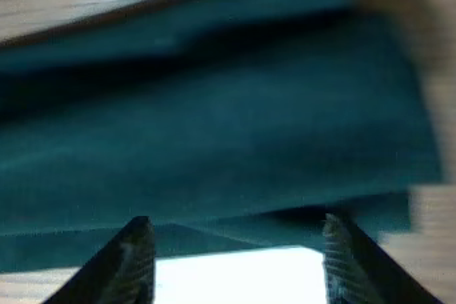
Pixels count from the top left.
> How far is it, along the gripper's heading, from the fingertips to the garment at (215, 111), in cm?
8.0 cm
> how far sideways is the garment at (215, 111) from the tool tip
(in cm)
0.9 cm left
